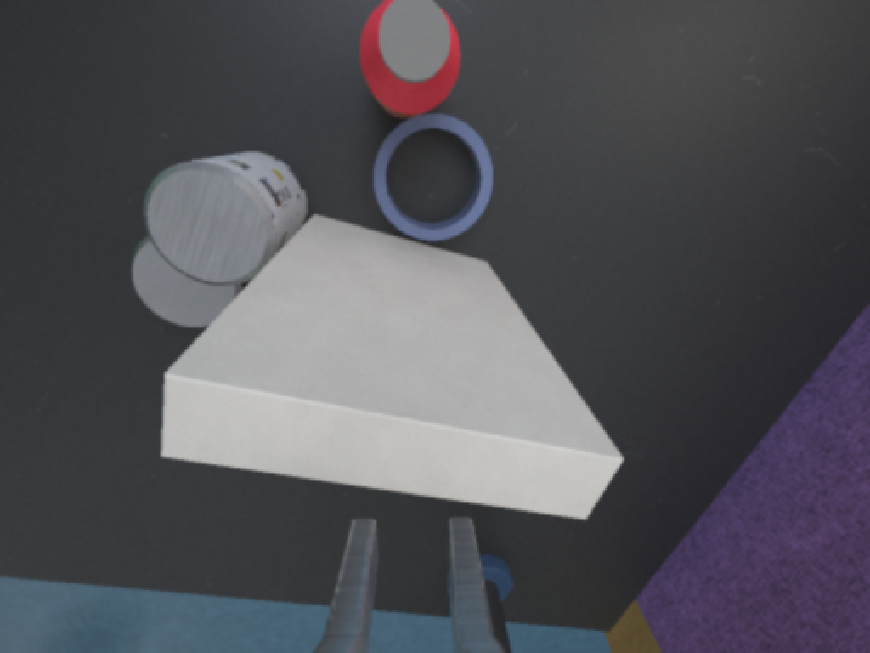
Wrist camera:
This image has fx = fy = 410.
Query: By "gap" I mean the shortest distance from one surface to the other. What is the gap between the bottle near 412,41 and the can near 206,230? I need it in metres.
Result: 0.086
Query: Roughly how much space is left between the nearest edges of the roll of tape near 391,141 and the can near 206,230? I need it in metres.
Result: 0.058
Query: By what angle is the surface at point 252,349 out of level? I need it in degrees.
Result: 90
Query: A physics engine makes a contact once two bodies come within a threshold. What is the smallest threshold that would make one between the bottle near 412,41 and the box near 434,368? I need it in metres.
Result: 0.092
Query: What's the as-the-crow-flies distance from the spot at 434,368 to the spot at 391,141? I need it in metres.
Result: 0.210
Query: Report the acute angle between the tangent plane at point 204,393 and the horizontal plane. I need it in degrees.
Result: 1
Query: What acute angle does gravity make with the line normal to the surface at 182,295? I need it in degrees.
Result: 0
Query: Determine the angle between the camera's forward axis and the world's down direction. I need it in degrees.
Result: 26
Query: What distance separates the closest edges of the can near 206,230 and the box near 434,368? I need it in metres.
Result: 0.006
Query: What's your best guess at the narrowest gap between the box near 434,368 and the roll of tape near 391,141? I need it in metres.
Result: 0.009
